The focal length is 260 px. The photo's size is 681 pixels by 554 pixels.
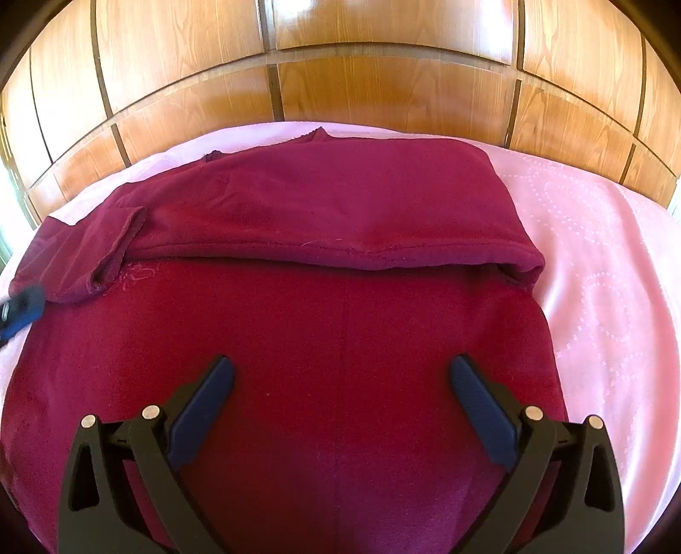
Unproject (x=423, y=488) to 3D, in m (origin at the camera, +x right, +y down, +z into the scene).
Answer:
(0.033, 0.077, 0.076)

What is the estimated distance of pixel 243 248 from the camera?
15.2cm

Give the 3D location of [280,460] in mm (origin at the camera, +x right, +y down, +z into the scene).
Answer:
(-23, 70, 88)

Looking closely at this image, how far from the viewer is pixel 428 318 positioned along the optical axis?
124 millimetres

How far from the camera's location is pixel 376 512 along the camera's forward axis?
0.237 feet

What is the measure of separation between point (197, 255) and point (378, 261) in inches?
4.73

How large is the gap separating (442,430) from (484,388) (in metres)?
0.027

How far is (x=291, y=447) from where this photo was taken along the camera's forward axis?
3.60 inches

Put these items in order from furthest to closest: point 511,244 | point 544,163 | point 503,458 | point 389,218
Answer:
point 544,163
point 389,218
point 511,244
point 503,458

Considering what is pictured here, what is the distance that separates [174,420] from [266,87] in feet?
1.454

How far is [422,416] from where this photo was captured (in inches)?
3.76

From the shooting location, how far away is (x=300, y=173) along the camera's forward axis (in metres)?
0.186

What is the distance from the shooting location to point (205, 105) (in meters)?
0.330

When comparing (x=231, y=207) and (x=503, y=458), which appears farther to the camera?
(x=231, y=207)

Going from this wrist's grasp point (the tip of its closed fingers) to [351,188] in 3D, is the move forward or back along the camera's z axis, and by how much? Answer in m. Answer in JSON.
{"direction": "forward", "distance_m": 0.042}

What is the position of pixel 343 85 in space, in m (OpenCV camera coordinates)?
(0.008, -0.307, 0.314)

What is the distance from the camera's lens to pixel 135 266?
0.169m

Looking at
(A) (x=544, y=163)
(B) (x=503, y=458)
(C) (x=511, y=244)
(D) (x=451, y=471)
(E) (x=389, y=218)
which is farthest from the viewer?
(A) (x=544, y=163)

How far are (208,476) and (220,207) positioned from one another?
173 millimetres

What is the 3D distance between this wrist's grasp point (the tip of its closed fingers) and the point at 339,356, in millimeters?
15

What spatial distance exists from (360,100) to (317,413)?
16.37 inches

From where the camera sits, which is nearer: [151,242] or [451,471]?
[451,471]

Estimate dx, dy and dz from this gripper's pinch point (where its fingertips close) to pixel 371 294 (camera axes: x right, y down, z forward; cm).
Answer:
(1.6, -3.3, 0.6)

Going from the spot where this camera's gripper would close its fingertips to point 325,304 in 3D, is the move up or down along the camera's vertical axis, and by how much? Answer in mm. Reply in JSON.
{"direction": "up", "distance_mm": 28}

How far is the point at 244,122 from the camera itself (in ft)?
1.199

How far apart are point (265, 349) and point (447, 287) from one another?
0.322 feet
